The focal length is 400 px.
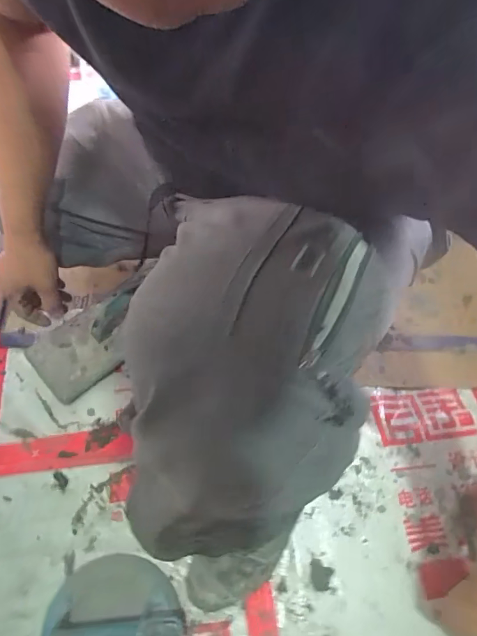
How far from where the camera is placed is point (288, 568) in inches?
22.92

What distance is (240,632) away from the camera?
1.795 feet

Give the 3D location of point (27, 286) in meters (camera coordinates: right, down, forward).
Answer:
(-0.299, -0.042, 0.569)

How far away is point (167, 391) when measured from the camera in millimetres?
192

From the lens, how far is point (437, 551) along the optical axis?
0.599 meters

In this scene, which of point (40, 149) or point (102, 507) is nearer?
point (40, 149)

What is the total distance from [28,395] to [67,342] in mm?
124

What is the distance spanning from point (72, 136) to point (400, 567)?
0.781 metres

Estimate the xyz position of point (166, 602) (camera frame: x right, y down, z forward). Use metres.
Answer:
(-0.103, 0.406, 0.541)

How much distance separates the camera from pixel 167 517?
0.248 metres

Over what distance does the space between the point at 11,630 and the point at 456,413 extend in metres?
0.787

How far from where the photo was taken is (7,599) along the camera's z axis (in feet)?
1.847

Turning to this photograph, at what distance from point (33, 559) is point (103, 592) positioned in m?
0.129

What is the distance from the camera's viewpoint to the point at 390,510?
628 mm

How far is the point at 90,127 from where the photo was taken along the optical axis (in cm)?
56.5

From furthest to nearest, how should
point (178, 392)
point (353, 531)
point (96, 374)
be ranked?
point (96, 374), point (353, 531), point (178, 392)

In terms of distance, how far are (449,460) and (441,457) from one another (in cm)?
1.5

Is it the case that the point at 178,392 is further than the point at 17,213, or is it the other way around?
the point at 17,213

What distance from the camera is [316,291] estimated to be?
0.205m

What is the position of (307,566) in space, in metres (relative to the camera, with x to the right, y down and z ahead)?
(0.103, 0.376, 0.584)

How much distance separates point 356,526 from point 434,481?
0.499 feet

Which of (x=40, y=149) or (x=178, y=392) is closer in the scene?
(x=178, y=392)

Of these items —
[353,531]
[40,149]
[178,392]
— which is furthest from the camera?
[353,531]
